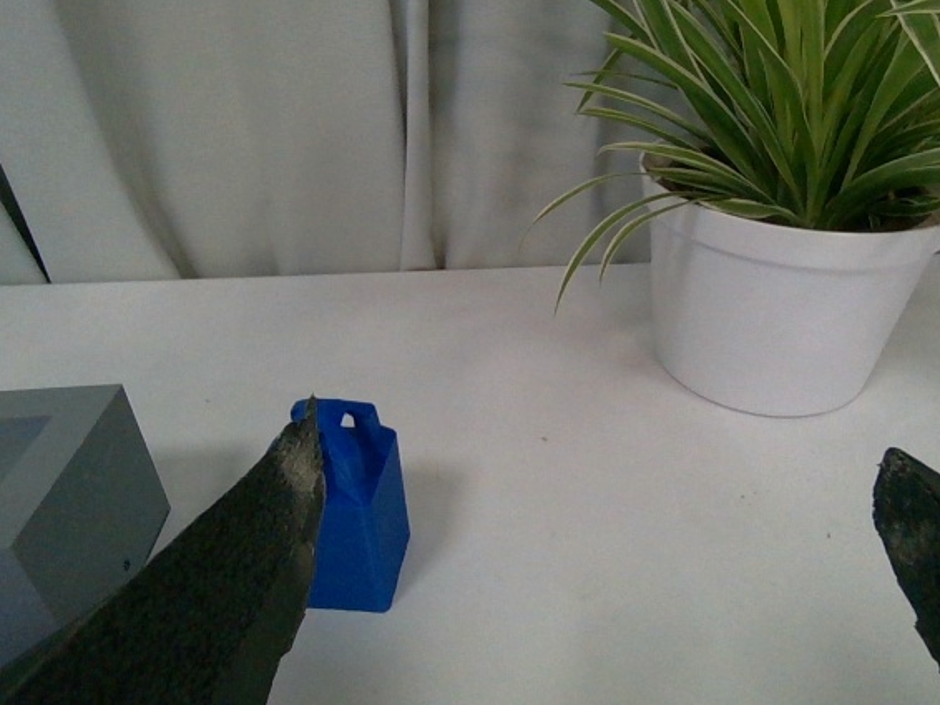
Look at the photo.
Query: From this vantage point, how far off is the white pot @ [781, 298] in mm?
Result: 347
Query: Would a move to the left bring the gripper in line with the white pot?
Result: No.
